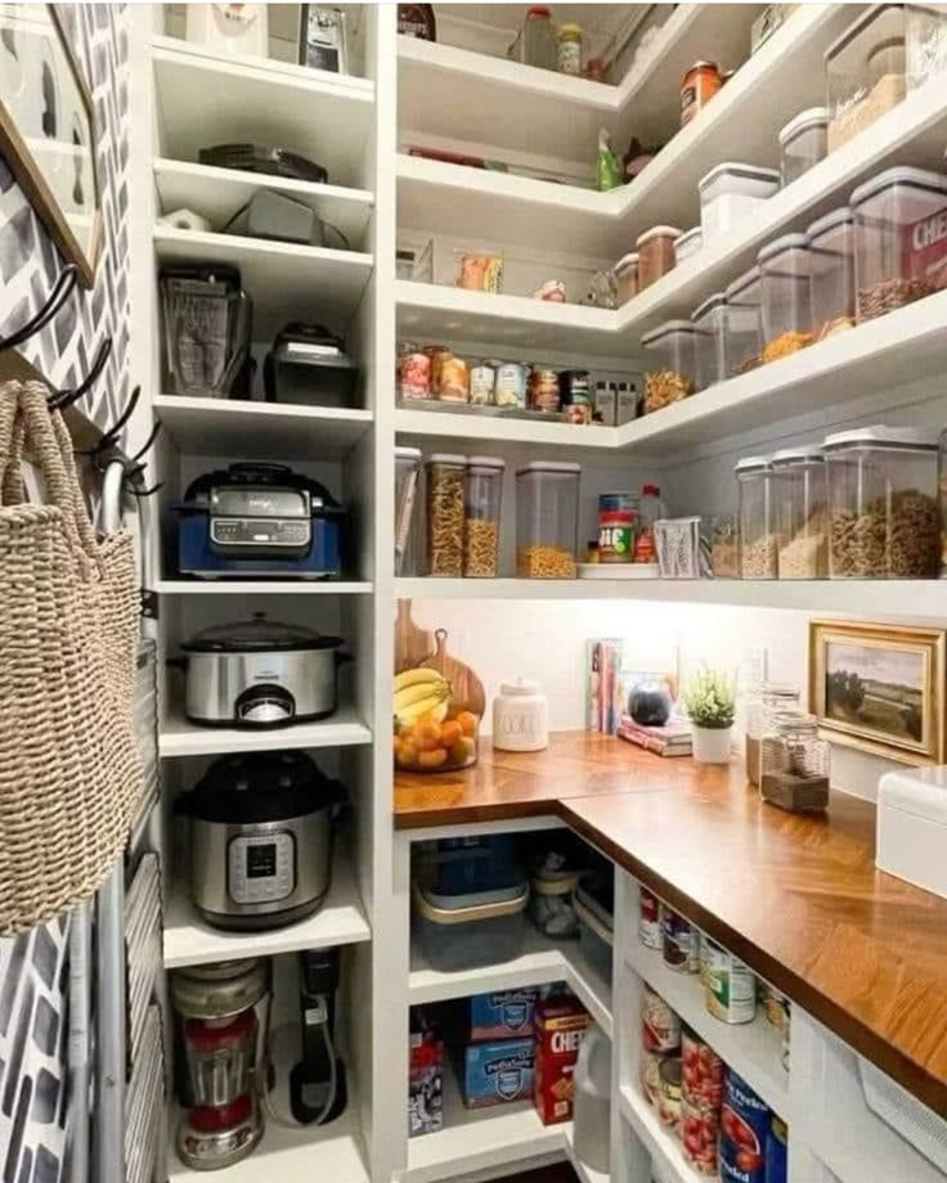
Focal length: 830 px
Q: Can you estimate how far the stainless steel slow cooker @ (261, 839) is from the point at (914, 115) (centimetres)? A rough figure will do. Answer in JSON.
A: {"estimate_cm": 158}
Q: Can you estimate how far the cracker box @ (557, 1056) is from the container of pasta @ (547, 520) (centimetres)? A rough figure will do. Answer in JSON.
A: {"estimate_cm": 117}
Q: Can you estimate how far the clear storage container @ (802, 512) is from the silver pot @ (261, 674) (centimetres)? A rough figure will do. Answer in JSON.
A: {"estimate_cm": 103}
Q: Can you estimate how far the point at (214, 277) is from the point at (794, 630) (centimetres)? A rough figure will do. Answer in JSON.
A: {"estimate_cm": 140}
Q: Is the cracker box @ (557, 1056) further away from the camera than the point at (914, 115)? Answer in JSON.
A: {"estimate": true}
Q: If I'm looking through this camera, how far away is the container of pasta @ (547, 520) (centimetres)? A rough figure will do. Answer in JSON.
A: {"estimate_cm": 195}
